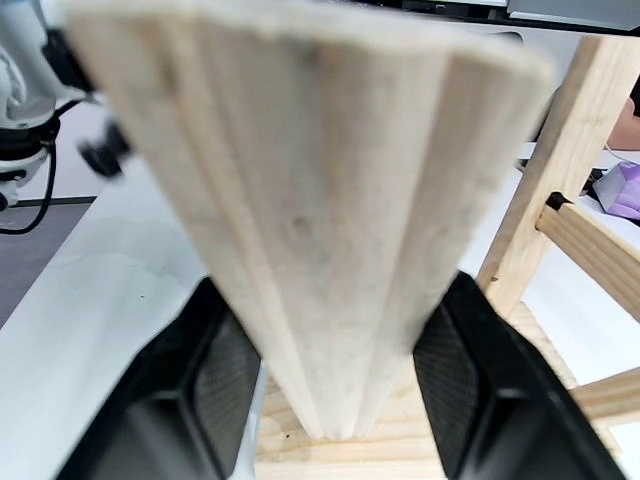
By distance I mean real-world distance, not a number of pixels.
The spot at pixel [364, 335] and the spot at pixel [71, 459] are 5.3 cm apart.
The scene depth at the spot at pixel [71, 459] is 4.5 cm.
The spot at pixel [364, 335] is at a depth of 6.6 cm.
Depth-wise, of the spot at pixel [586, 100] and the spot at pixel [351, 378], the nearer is the spot at pixel [351, 378].
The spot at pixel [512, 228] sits 17.3 cm from the camera.
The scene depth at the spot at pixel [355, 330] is 6.5 cm.
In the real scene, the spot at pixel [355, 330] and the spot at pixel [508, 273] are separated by 16.6 cm, point to point.
